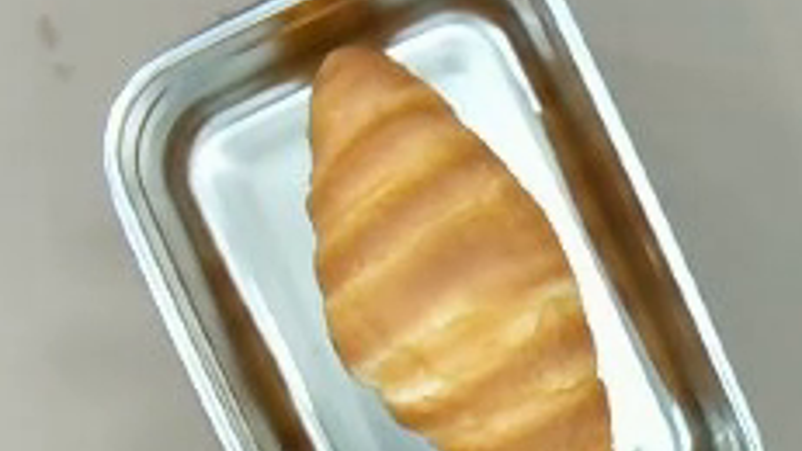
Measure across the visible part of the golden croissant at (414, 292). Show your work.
Physical span ≈ 6.5 cm
Edge pixels: (329, 316), (560, 253)
Apparent span = √((560 - 329)² + (316 - 253)²) = 239 px
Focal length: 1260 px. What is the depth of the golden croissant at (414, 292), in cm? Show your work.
Depth = focal length × physical span / apparent span = 1260 × 6.5 / 239 = 34.3 cm
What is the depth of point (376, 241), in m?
0.331
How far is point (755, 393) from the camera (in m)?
0.385
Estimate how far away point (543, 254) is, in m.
0.335
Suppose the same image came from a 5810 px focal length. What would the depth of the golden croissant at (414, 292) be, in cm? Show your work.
Depth = focal length × physical span / apparent span = 5810 × 6.5 / 239 = 158.0 cm
